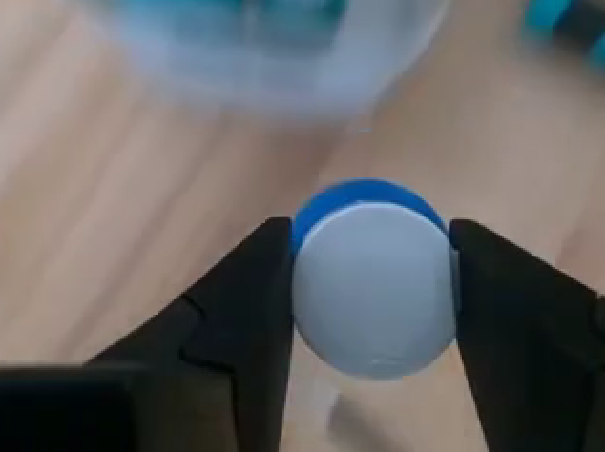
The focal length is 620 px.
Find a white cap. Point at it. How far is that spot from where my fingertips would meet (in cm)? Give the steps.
Where the fingertips would meet: pixel (373, 252), depth ~ 11.0 cm
White cap: pixel (367, 281), depth ~ 9.3 cm
Ahead = object depth - fingertip depth = 9.3 - 11.0 = -1.7 cm
Right of the fingertips ~ -0.2 cm
Down from the fingertips ~ 0.2 cm
Total distance = sqrt(ahead**2 + right**2 + down**2) = sqrt((-1.7)**2 + (-0.2)**2 + 0.2**2) = 1.7 cm
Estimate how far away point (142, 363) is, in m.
0.061
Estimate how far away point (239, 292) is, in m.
0.077
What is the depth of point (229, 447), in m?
0.061
